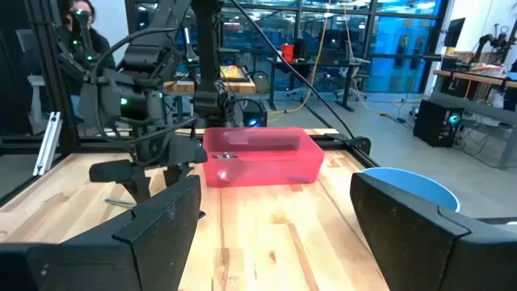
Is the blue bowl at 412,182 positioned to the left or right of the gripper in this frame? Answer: Right
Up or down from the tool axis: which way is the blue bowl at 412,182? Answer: Down
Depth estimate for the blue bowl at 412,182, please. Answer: About 46.1 cm
